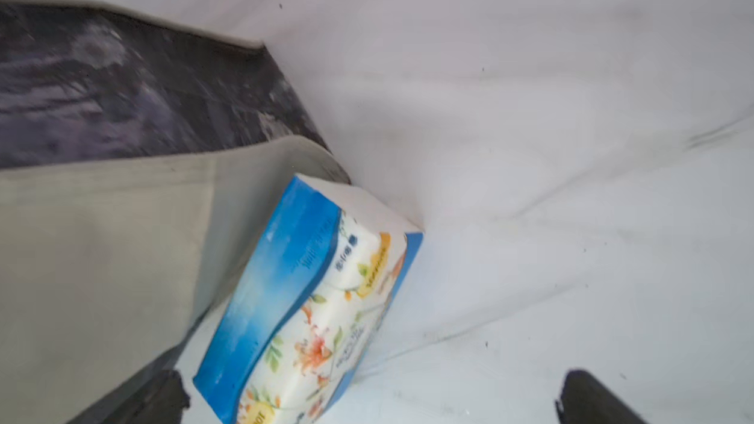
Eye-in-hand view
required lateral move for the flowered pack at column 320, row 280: Left.
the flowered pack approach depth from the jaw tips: 3.9 in.
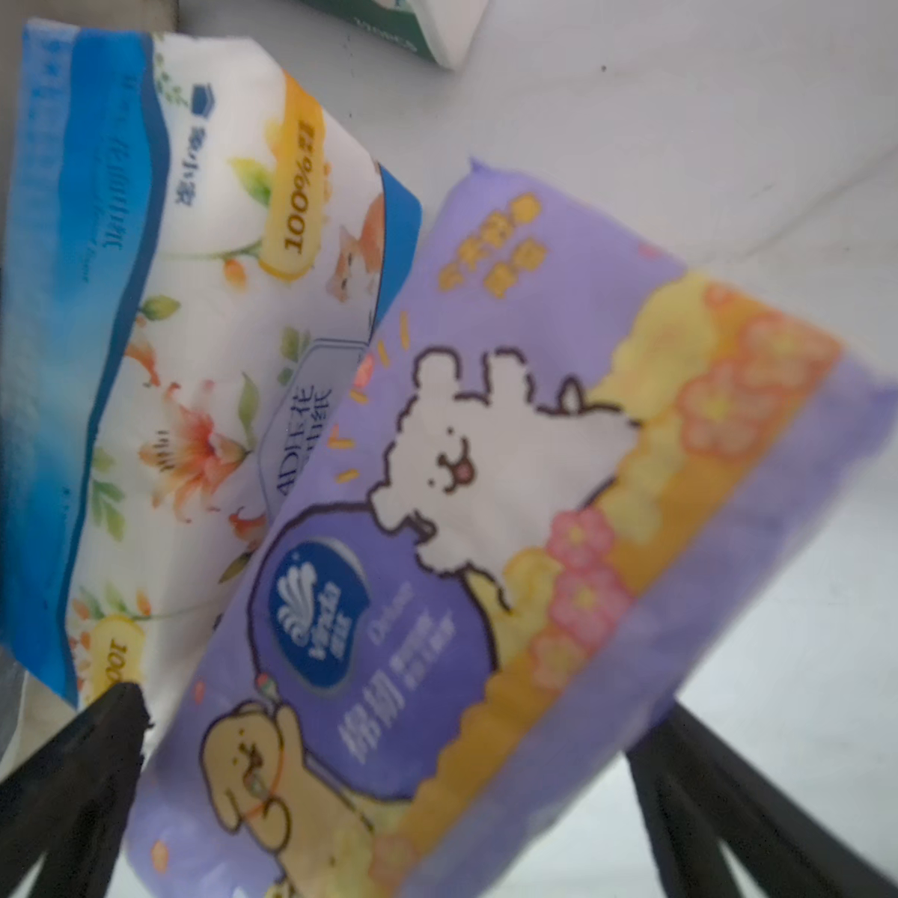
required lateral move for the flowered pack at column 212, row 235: Left.
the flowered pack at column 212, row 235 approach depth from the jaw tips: 1.3 in.
